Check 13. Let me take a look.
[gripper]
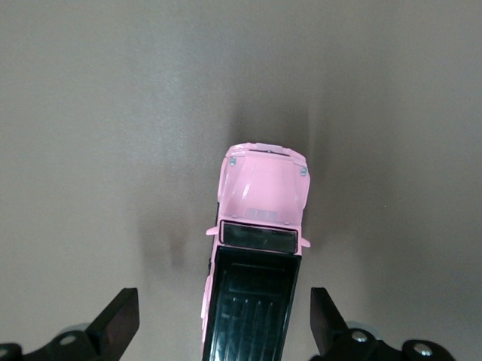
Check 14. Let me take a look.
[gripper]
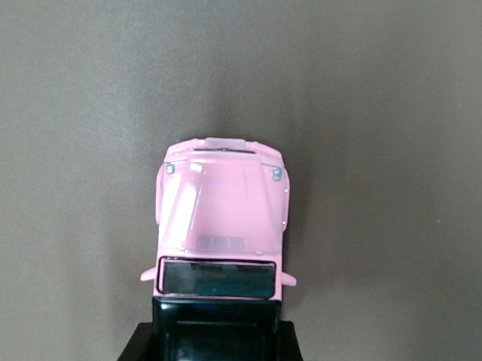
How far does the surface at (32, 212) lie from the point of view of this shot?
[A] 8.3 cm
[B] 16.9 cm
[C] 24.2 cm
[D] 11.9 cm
B
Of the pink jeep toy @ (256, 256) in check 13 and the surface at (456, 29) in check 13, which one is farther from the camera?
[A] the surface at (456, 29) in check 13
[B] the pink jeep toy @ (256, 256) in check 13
A
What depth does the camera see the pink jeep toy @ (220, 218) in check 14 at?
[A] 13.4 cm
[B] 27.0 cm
A
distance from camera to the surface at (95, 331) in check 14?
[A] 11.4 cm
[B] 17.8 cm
B
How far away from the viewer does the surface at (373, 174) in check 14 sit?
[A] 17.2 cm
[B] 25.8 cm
A
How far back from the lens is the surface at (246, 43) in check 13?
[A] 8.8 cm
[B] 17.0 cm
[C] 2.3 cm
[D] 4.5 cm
B
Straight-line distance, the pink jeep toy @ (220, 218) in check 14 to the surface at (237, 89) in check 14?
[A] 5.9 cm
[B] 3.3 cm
A
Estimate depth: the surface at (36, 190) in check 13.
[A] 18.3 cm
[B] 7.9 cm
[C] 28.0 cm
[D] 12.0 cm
A
